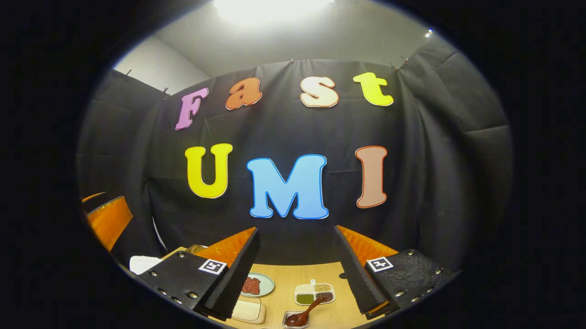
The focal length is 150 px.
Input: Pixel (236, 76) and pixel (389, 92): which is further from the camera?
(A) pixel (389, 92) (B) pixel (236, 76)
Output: B
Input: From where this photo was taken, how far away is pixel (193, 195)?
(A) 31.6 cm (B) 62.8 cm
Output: B
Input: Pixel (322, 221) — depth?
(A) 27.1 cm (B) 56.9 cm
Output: B
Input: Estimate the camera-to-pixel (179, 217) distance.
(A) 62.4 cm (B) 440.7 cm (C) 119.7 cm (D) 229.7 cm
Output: A
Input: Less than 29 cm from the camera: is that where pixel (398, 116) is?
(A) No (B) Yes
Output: A
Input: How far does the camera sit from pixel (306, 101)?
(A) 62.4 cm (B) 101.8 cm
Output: A
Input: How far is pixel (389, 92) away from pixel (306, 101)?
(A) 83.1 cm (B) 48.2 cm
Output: B
